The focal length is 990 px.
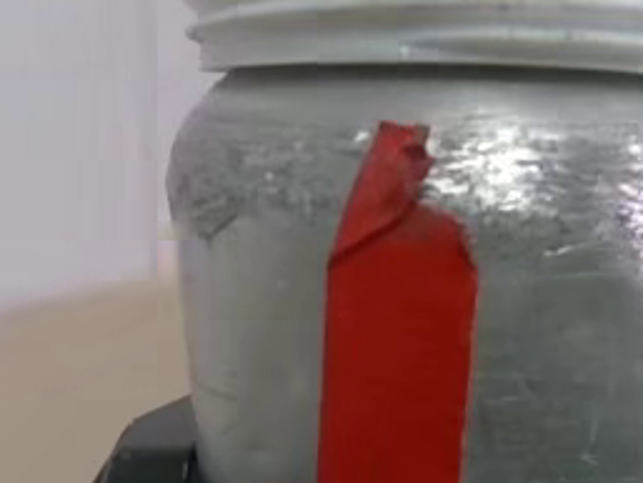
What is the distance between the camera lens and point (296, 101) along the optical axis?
6.7cm

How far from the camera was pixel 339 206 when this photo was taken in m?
0.06

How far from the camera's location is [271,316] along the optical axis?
6.4cm

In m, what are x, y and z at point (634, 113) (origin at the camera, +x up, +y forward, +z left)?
(0.008, 0.064, -0.020)

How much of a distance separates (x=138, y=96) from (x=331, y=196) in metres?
0.51

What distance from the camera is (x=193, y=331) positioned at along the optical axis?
7.0cm

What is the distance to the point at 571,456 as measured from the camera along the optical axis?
6.3cm

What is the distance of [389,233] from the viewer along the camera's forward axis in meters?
0.06

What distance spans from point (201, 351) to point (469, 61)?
2.7 cm

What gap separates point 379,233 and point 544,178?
1.1 centimetres

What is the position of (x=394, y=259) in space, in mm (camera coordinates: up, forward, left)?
(-1, 61, -4)

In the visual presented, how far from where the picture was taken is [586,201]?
6.2 cm

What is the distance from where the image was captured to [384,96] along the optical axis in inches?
2.53

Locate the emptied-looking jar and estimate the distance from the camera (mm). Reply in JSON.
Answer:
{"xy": [459, 361], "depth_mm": 61}
